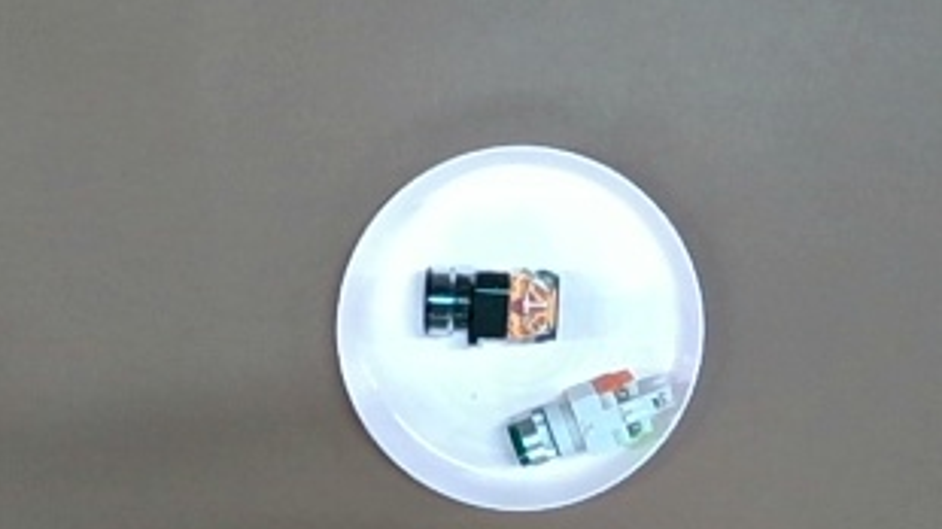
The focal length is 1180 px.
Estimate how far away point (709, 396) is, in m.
0.613
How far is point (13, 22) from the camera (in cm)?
59.6
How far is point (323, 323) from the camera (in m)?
0.612
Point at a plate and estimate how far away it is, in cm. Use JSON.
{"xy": [439, 402], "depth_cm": 61.0}
